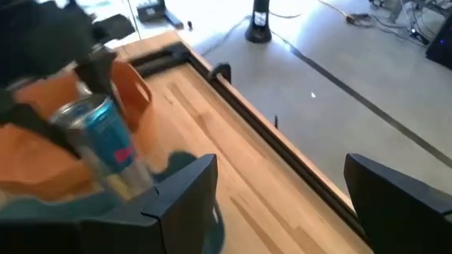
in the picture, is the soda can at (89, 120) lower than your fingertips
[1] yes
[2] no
2

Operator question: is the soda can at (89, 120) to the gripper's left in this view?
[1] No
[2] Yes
2

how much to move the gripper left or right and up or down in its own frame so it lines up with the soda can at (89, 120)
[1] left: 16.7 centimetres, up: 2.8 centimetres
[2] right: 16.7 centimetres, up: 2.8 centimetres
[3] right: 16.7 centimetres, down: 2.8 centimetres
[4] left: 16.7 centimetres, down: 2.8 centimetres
4

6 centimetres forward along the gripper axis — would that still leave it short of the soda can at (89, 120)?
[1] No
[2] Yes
2

